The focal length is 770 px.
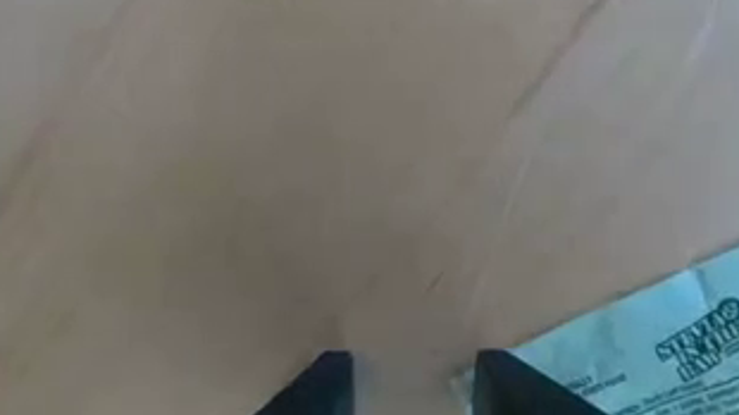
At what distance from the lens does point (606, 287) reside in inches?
4.26

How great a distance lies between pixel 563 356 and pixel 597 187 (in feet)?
0.078

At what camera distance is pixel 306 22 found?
0.314ft

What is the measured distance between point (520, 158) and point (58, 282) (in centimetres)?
6.2

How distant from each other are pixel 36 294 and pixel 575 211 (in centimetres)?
7.2

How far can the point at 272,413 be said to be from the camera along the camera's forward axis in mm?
82

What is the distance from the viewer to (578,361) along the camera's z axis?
10.8 centimetres

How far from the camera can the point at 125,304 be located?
0.099 meters

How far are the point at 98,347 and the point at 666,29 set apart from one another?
0.277ft

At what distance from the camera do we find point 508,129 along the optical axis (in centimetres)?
10.2

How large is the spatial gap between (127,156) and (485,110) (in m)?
0.046

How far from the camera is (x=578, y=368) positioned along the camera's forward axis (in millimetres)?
108

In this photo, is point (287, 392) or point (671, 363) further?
point (671, 363)

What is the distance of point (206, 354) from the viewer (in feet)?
0.334

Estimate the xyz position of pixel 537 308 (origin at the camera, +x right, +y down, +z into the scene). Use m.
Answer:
(0.023, 0.014, 0.107)

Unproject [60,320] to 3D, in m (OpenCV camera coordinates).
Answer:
(-0.041, 0.015, 0.098)

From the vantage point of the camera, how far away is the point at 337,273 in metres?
0.102

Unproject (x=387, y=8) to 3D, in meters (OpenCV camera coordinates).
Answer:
(0.002, -0.024, 0.097)
